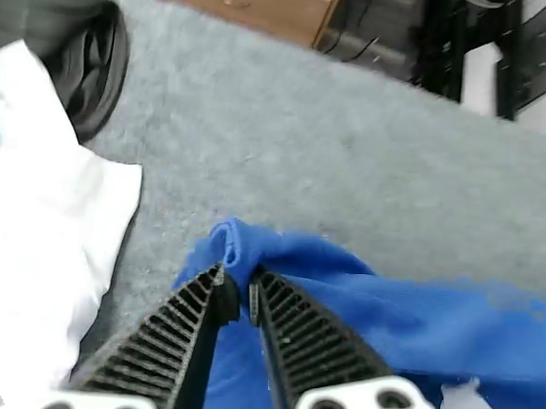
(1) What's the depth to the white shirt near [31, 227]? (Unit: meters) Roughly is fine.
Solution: Depth: 0.25 m.
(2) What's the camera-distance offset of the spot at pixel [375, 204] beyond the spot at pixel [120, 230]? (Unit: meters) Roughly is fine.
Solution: Estimated 0.05 m.
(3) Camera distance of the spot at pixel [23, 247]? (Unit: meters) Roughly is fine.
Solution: Looks like 0.25 m.
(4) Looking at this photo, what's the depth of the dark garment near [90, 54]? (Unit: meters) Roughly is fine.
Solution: Roughly 0.30 m.
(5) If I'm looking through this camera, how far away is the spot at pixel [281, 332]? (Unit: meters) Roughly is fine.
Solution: Approximately 0.10 m.
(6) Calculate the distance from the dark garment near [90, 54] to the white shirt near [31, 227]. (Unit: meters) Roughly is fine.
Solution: It comes to 0.13 m.
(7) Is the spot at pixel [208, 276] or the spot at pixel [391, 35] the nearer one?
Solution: Looks like the spot at pixel [208, 276].
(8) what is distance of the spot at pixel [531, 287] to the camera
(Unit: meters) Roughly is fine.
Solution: Estimated at 0.32 m.
